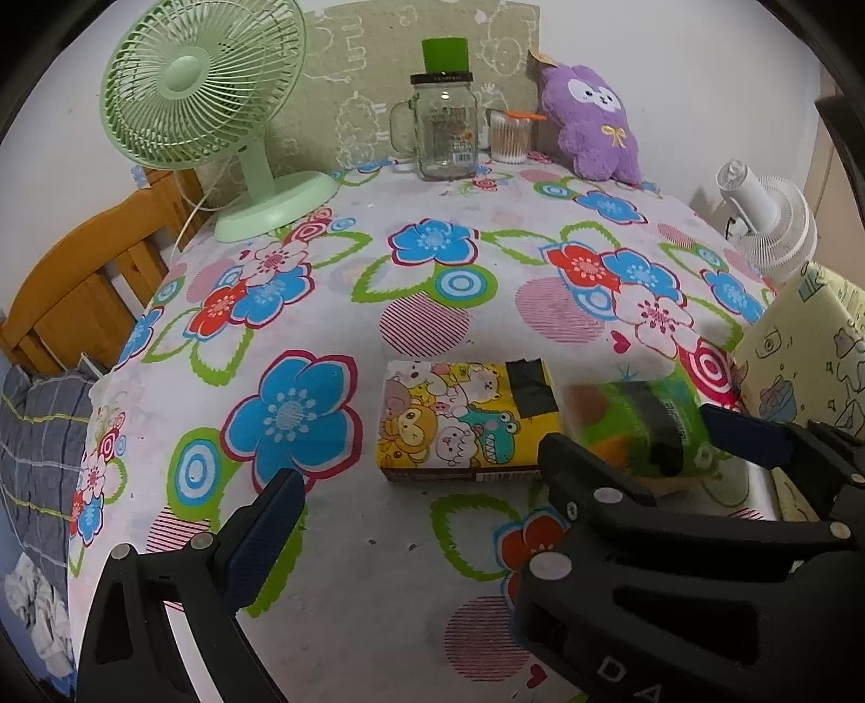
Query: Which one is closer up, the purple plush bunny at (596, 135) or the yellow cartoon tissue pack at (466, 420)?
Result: the yellow cartoon tissue pack
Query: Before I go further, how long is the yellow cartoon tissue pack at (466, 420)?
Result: 7 centimetres
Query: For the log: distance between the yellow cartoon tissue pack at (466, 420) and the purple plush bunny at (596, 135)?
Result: 43 centimetres
